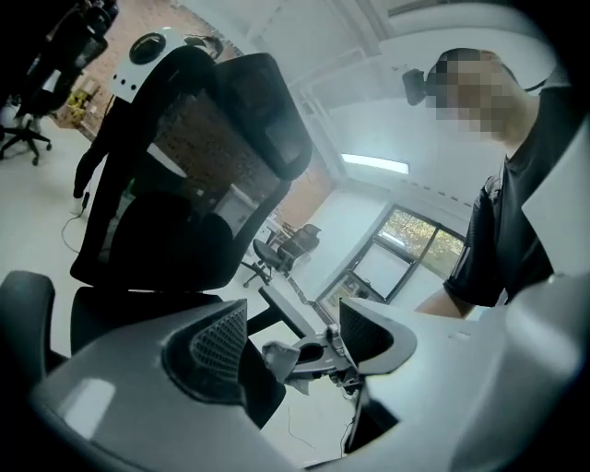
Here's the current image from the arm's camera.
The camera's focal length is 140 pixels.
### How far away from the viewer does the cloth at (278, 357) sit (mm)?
176 millimetres.

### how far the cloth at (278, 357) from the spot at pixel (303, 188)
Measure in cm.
300.9 centimetres.

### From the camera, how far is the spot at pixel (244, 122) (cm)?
26.2 centimetres.

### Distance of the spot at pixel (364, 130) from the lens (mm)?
1833 millimetres.

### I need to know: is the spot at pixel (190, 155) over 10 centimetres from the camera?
Yes.

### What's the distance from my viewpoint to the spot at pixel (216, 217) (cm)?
34.6 centimetres.

